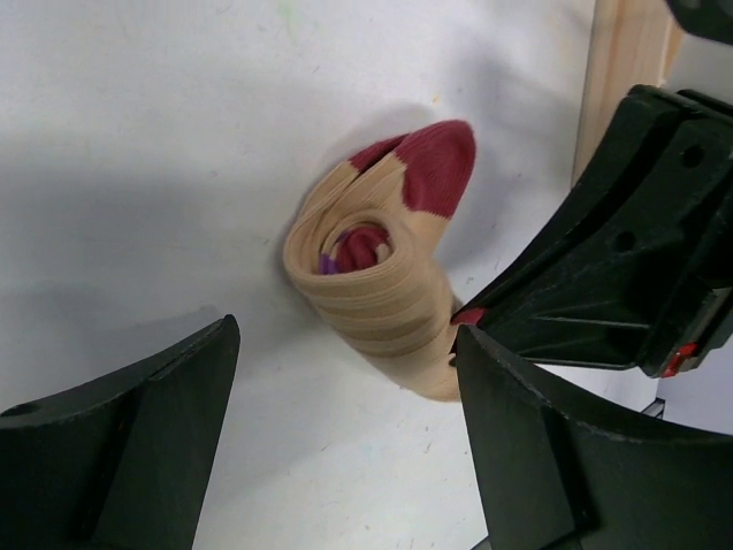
How far away does the spot at <411, 260> sit from the point where this was shot? Give it in mm.

roughly 163 millimetres

Depth estimate for the spot at <564, 383>, please. Give it in mm.

roughly 94 millimetres

Has the spot at <690, 219> got more than 90 millimetres of space between it and the camera?

yep

Hey, which is nearer the camera, the spot at <390, 520> or the spot at <574, 97>?

the spot at <390, 520>

Judging by depth only, is the spot at <169, 266> nearer to the viewer than the spot at <299, 351>?

yep

how far away is the spot at <690, 219> from the spot at <411, 260>
Give it in mm.

roughly 95 millimetres

